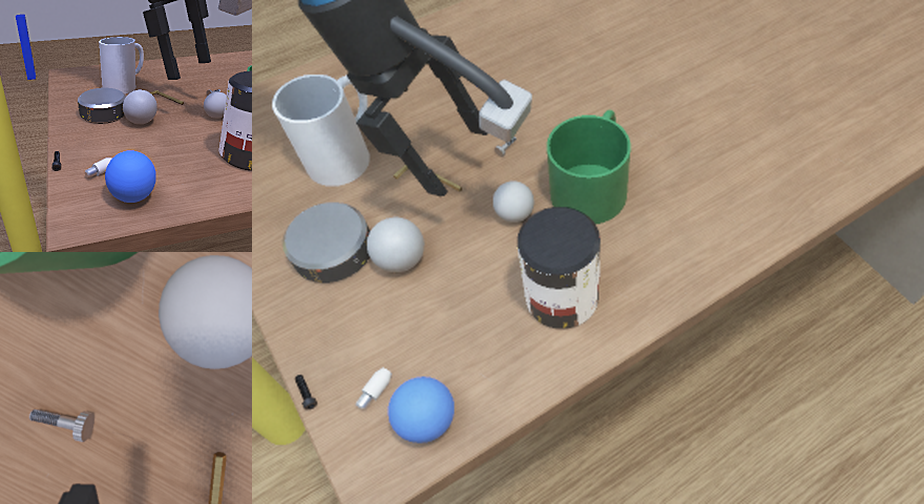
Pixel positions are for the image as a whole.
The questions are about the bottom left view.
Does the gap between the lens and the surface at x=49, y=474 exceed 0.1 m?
yep

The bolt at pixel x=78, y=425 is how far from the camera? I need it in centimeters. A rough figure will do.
About 20 cm from the camera.

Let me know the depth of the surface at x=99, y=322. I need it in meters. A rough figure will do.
Close to 0.19 m.

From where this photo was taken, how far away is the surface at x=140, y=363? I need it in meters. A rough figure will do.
Approximately 0.19 m.

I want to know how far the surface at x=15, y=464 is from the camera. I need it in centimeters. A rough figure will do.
24 cm.

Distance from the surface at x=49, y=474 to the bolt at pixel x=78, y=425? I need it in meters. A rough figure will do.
~0.05 m

